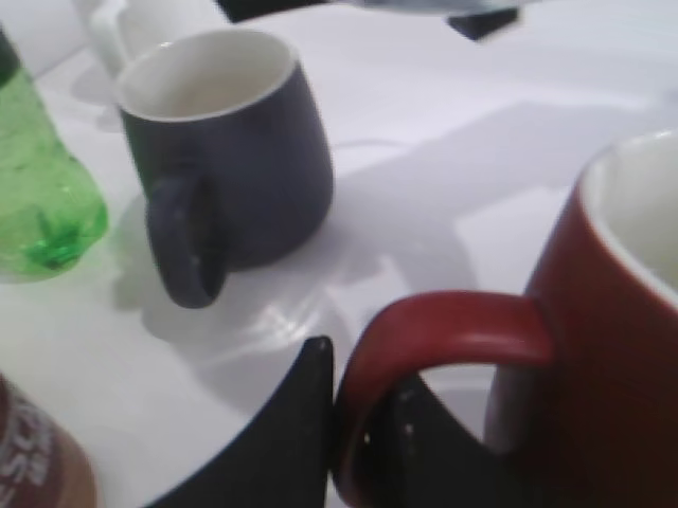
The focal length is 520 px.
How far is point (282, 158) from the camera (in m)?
0.211
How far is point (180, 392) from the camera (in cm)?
20.4
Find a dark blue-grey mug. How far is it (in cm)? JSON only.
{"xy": [228, 159], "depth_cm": 19.9}
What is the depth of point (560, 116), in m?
0.299
